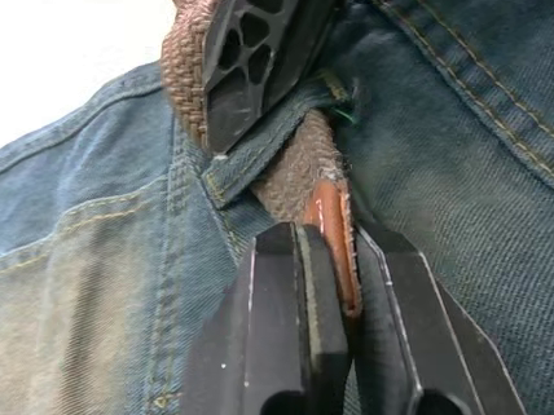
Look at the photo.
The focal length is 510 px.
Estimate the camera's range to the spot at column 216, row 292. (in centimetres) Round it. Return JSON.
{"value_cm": 14}
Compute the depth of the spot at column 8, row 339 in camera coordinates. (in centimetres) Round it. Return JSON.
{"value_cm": 19}
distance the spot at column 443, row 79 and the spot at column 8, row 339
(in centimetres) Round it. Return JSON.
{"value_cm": 17}
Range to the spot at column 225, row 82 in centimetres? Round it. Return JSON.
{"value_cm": 13}
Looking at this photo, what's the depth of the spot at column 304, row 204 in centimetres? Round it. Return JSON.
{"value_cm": 11}
